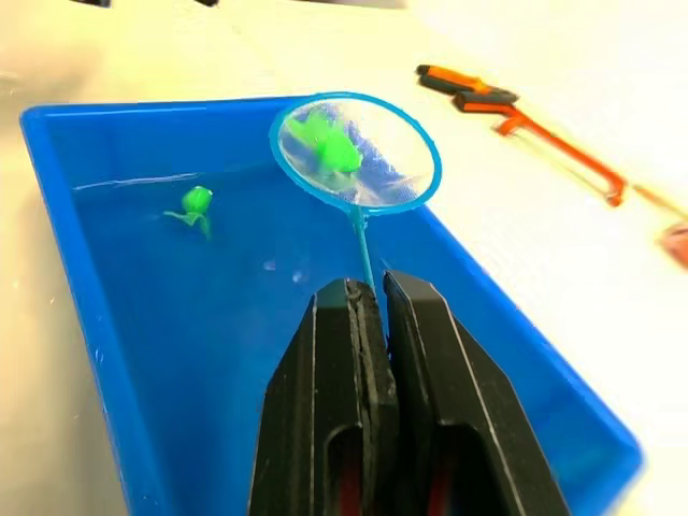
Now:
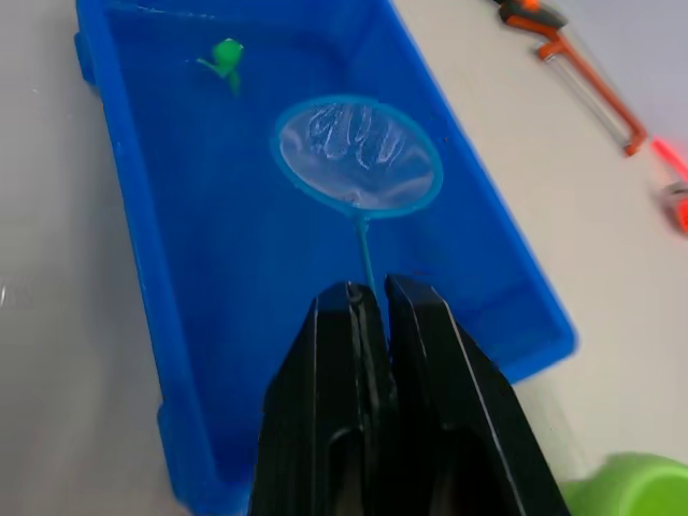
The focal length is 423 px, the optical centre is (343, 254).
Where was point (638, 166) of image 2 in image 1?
[628, 213]
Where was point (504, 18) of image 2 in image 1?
[460, 107]
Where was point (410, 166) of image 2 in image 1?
moved
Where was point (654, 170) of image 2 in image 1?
[646, 215]
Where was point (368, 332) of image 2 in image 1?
on the gripper
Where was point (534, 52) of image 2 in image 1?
[497, 129]
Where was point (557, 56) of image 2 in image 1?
[520, 129]
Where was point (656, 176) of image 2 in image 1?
[650, 221]
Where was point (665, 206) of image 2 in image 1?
[670, 248]
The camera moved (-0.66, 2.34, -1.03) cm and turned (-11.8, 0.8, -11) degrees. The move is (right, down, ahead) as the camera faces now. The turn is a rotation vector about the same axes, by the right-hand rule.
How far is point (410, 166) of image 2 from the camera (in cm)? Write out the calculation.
Same point in image 1: it moved, so can't triangulate
Depth by eye ≈ 19.6 cm
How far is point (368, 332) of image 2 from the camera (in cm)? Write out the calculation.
Same point in image 1: it moves with the camera, so can't triangulate
Depth by eye ≈ 7.0 cm
